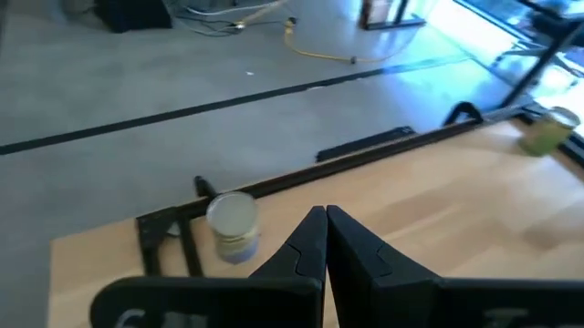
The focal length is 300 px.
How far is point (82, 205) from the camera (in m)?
1.359
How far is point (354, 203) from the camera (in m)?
0.548
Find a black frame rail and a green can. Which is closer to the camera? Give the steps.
Black frame rail: at (155, 222), depth ≈ 45.4 cm
Green can: at (550, 130), depth ≈ 64.3 cm
Compare the depths: 45.4 < 64.3
Answer: black frame rail
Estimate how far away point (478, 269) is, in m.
0.492
